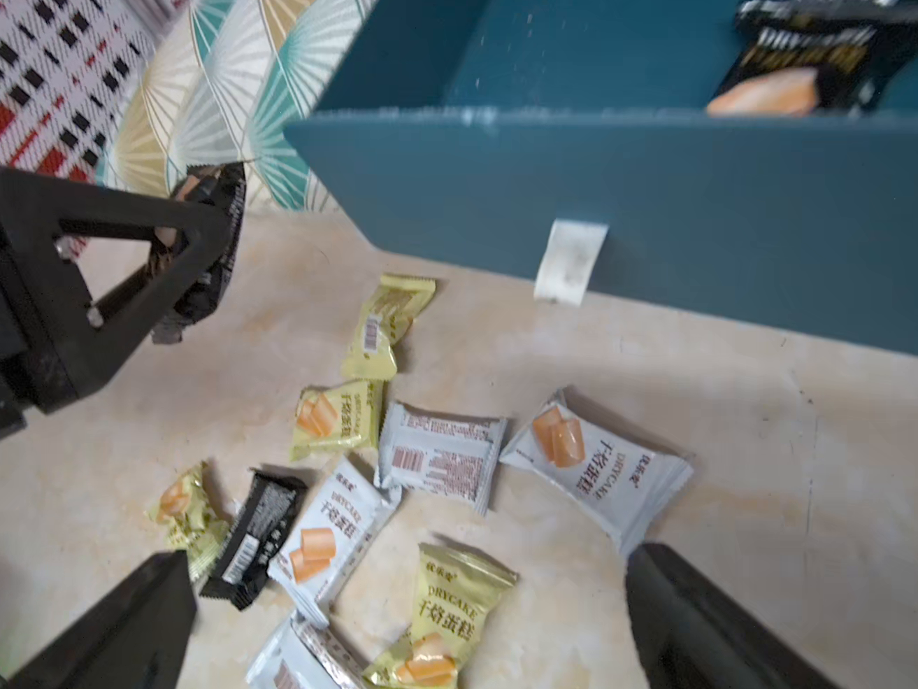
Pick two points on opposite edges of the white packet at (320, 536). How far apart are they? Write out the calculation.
Real size ≈ 4.7 cm
Edge pixels: (297, 522), (360, 559)
Apparent size = √((360 - 297)² + (559 - 522)²) = 73 px
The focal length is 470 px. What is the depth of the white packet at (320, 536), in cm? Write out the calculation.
Distance from the camera = focal length × real size / apparent size = 470 × 4.7 / 73 = 30.3 cm
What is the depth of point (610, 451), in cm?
25.2
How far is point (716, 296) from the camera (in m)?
0.132
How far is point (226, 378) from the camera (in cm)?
41.3
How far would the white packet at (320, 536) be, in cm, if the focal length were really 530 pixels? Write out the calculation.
Distance from the camera = focal length × real size / apparent size = 530 × 4.7 / 73 = 34.1 cm
